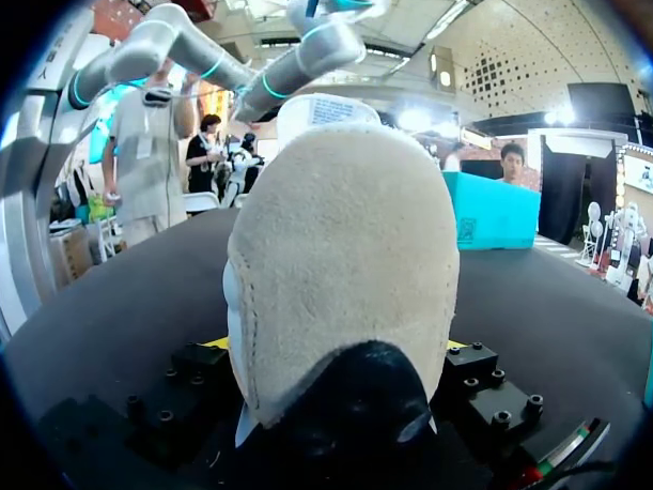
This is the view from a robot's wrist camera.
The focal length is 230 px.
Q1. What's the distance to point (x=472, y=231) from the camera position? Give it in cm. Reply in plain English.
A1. In this image, the depth of point (x=472, y=231) is roughly 35.3 cm.

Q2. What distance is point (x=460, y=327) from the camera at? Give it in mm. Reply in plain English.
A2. The distance between the lens and point (x=460, y=327) is 156 mm.

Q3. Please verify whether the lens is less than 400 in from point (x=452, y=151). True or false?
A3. true

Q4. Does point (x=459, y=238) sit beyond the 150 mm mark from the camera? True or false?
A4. true

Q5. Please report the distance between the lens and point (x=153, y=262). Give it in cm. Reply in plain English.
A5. The estimated depth of point (x=153, y=262) from the camera is 28.2 cm.

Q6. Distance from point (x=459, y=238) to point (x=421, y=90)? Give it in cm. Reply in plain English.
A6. The 3D distance between point (x=421, y=90) and point (x=459, y=238) comes to 673.4 cm.

